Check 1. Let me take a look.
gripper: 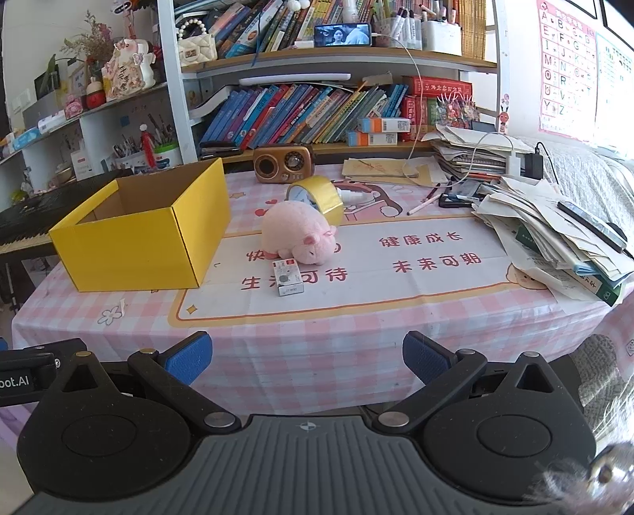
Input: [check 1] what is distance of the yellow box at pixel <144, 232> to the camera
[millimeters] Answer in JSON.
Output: {"answer_mm": 320}
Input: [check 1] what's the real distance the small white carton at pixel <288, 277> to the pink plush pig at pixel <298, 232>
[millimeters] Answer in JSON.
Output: {"answer_mm": 56}
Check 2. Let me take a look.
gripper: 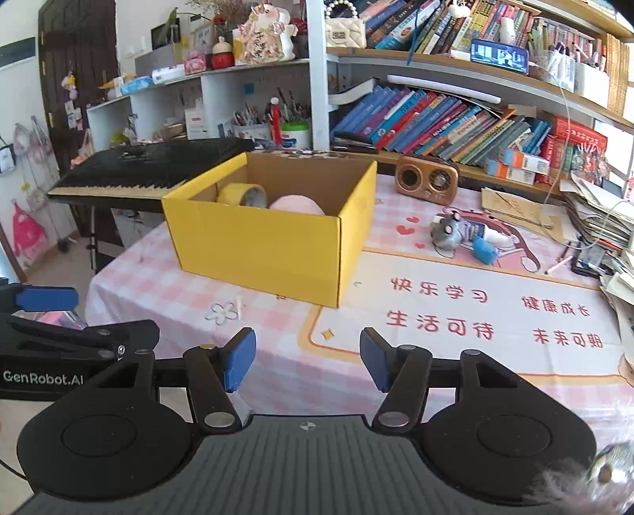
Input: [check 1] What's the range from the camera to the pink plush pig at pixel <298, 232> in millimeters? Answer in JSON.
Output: {"answer_mm": 363}
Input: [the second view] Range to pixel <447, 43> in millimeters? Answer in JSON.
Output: {"answer_mm": 539}
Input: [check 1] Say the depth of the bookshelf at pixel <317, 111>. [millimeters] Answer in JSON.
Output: {"answer_mm": 782}
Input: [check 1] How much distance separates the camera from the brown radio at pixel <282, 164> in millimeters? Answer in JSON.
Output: {"answer_mm": 640}
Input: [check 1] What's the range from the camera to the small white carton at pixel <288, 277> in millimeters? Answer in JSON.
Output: {"answer_mm": 354}
